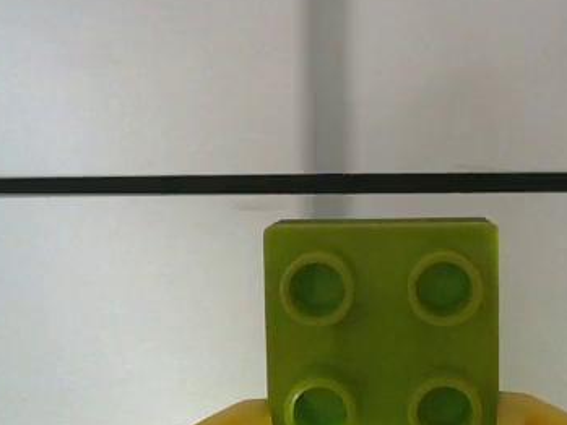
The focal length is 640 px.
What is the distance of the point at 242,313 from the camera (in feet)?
0.430

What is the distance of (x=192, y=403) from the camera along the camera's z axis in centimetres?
13.4

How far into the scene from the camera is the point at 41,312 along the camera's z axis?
0.141m

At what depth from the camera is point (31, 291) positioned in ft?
0.462

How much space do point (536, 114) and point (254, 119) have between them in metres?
0.056

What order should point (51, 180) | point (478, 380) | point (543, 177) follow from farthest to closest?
point (51, 180) > point (543, 177) > point (478, 380)

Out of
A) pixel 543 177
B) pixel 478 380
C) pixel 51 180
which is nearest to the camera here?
pixel 478 380

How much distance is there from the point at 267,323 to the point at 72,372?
0.070 meters

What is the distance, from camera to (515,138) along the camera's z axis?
119 millimetres

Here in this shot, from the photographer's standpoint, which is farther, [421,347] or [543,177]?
[543,177]

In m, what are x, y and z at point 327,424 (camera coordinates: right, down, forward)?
(0.006, 0.027, 0.083)

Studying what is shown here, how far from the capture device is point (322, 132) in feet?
0.418

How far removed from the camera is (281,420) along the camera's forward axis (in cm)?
8.6

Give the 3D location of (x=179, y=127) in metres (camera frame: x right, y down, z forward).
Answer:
(-0.021, -0.017, 0.134)

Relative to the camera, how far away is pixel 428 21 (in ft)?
0.402

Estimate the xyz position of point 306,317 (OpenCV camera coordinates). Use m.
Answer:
(0.003, 0.013, 0.082)

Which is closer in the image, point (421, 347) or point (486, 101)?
point (421, 347)

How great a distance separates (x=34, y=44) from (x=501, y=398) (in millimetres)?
115

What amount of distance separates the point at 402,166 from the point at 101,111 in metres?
0.063

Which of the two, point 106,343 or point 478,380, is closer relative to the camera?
point 478,380

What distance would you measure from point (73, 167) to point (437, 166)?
75 mm

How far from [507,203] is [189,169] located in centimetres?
6.4

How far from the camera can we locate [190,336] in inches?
5.26
